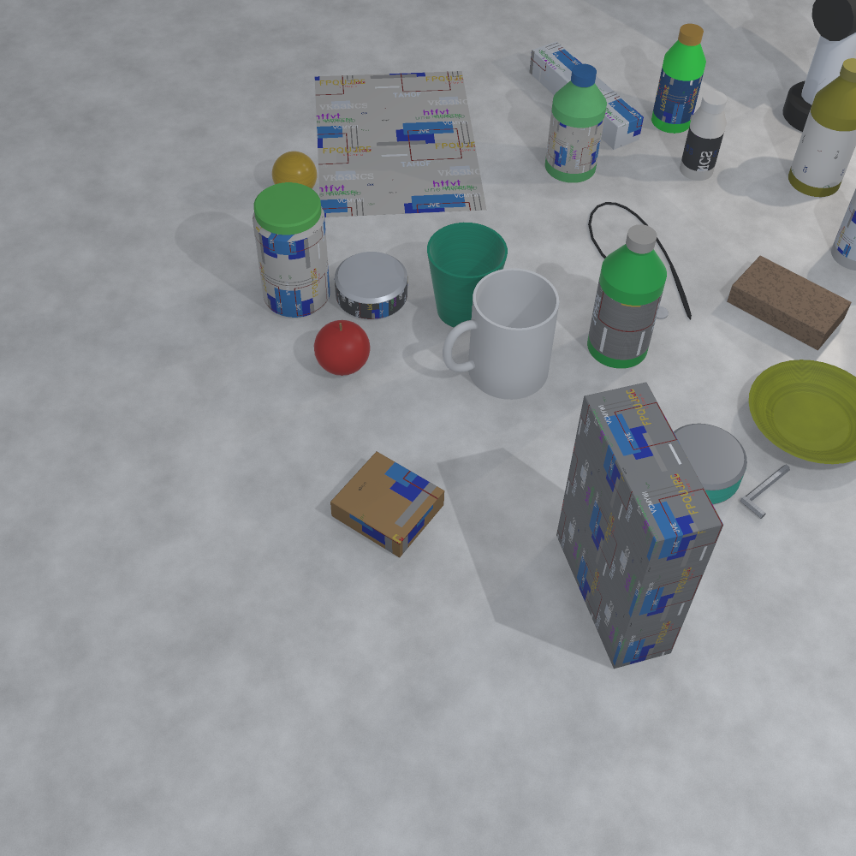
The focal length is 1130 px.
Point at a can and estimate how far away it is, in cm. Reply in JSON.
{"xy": [371, 285], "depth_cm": 129.5}
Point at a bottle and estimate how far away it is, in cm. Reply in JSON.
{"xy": [680, 81], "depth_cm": 146.9}
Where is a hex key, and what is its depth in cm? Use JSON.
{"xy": [761, 490], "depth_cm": 116.2}
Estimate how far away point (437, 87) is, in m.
1.586
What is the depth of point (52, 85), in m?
1.575
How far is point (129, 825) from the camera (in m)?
0.947
